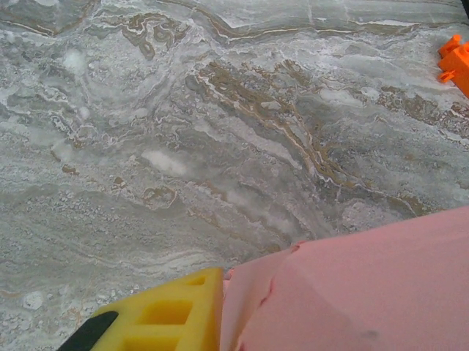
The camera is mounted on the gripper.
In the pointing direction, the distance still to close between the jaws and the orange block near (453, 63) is 21.7 centimetres.
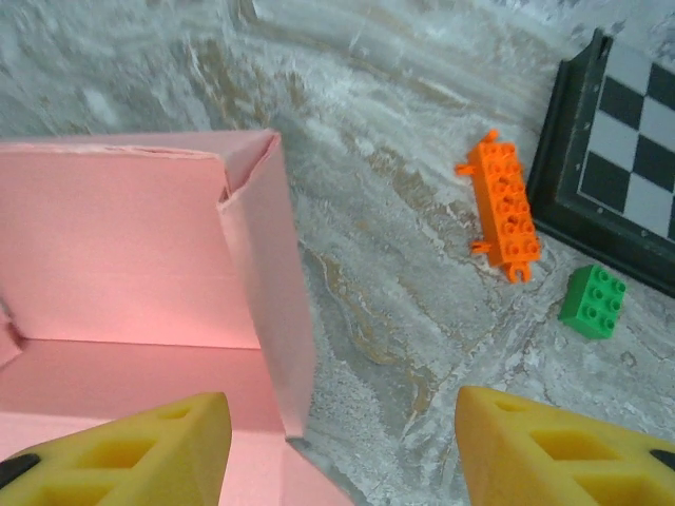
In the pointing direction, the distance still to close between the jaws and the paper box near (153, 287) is 8.0 centimetres.
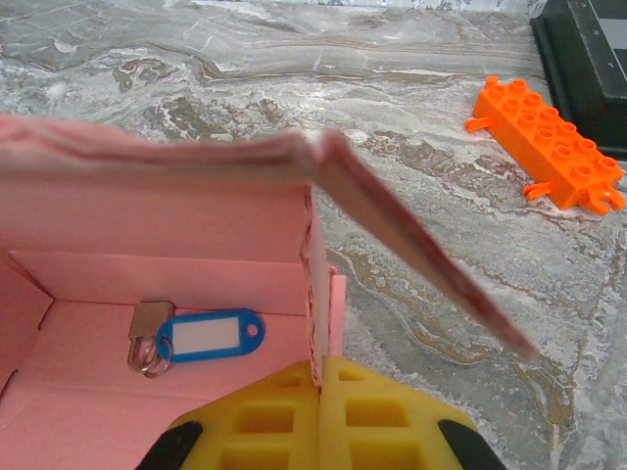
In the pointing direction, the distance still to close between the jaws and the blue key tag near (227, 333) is 6.1 centimetres.
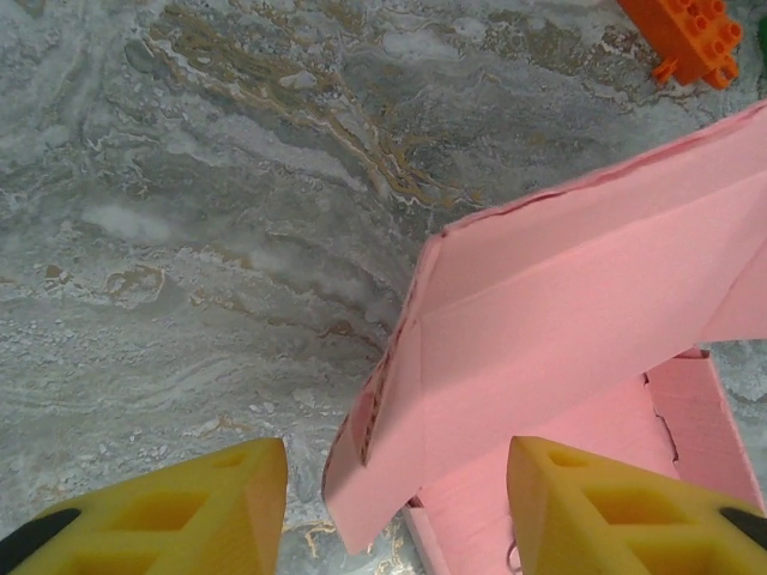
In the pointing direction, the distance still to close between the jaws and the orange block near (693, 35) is 21.8 centimetres.
